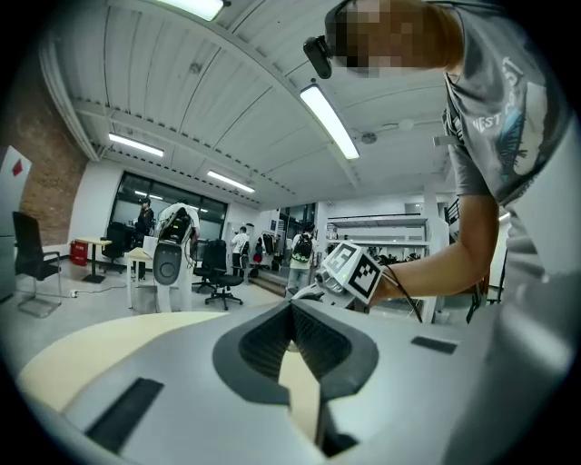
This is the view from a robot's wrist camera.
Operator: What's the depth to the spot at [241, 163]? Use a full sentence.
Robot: The spot at [241, 163] lies at roughly 2.41 m from the camera.
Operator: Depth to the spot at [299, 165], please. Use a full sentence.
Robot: The scene depth at the spot at [299, 165] is 2.41 m.
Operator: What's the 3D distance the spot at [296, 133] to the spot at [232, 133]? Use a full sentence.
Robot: The real-world distance between the spot at [296, 133] and the spot at [232, 133] is approximately 0.94 m.
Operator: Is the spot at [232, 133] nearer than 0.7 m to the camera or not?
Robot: no
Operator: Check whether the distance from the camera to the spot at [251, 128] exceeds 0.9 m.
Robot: yes
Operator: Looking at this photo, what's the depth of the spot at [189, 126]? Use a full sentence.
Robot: The z-distance from the camera to the spot at [189, 126] is 1.43 m.
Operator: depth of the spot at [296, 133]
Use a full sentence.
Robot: In camera coordinates, the spot at [296, 133] has a depth of 1.69 m.
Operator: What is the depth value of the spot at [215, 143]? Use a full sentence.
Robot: The range from the camera to the spot at [215, 143] is 1.85 m.
